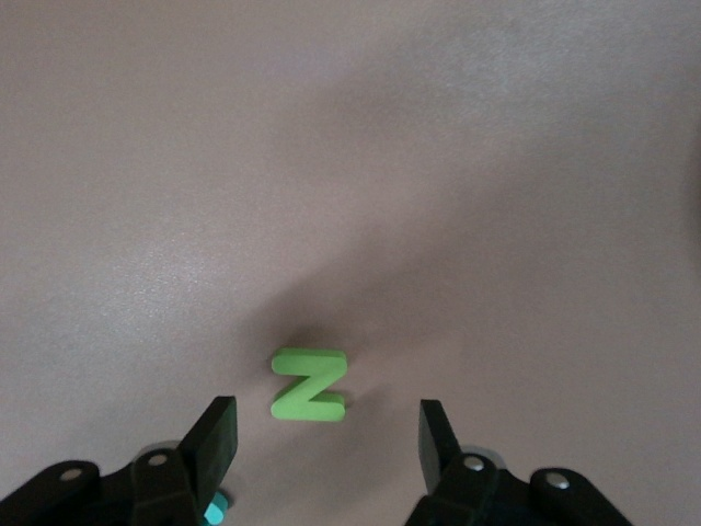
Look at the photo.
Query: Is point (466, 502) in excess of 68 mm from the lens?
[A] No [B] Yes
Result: [B]
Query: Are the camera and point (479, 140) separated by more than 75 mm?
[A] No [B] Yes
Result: [B]
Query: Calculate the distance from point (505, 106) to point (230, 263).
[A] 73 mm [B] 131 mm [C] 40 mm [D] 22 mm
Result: [B]
